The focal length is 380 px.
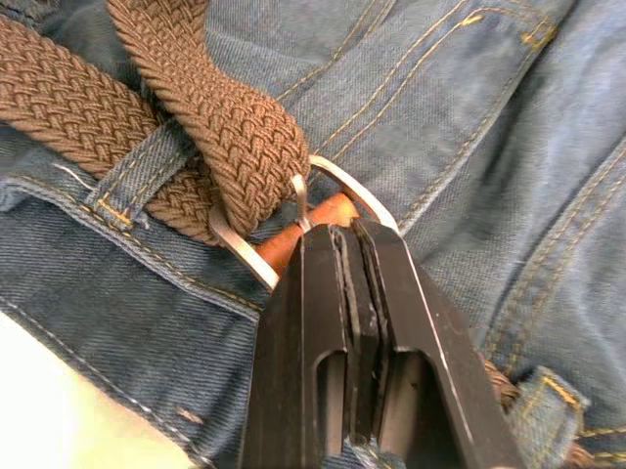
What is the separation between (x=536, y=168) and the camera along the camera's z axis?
0.427 feet

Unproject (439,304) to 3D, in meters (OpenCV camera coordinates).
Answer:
(0.021, 0.013, 0.065)

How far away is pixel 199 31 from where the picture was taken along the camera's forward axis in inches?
5.20

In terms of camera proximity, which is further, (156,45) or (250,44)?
(250,44)

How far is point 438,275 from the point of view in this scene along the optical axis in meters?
0.113

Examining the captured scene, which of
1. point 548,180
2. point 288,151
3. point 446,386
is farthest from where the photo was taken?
point 548,180

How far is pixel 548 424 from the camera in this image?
90mm

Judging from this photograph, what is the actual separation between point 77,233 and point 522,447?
0.125m

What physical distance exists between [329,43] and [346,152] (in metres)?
0.060

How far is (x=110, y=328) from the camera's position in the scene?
102 millimetres

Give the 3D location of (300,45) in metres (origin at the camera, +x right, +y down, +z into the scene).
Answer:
(-0.005, -0.076, 0.157)

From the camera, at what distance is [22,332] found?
10.2 cm

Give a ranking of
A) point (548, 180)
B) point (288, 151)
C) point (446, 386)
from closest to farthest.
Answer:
1. point (446, 386)
2. point (288, 151)
3. point (548, 180)

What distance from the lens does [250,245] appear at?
3.96 inches

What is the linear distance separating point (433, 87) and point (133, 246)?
0.384 feet

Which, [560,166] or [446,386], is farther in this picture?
[560,166]

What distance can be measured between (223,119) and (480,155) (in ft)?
0.300

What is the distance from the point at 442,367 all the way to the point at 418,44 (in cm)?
13.6

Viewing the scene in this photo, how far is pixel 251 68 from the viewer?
0.145m

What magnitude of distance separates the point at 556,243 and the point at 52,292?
0.489ft

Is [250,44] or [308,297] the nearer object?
[308,297]

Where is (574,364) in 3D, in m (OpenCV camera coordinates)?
(0.069, 0.035, 0.100)

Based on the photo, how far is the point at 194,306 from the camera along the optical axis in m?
0.104
